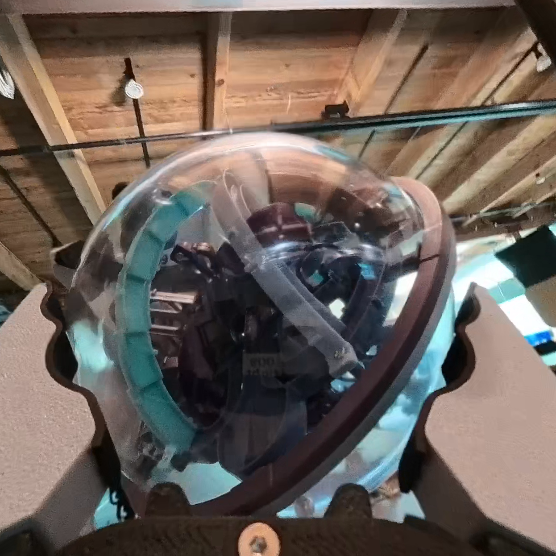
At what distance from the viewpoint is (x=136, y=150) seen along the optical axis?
11.225 feet

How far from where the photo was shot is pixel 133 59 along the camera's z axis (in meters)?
2.624

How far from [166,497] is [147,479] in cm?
6.3

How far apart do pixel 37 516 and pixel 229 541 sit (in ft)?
0.103

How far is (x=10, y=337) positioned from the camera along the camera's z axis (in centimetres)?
8.8

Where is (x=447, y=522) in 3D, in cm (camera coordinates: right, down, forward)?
(3.0, 4.3, 6.3)

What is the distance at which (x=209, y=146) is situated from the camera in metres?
0.129

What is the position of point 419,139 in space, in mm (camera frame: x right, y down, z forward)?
(1637, -1587, 4388)

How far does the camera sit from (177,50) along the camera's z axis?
8.723 feet

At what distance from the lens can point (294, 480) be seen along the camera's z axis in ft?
0.279

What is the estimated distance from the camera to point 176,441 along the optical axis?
102 millimetres

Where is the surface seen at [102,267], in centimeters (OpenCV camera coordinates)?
(-5.8, -0.3, 11.5)

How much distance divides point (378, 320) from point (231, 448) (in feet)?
0.180

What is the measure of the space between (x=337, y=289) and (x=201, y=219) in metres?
0.048

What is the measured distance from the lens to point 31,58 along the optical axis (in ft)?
7.218

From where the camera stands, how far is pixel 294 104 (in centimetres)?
346.4
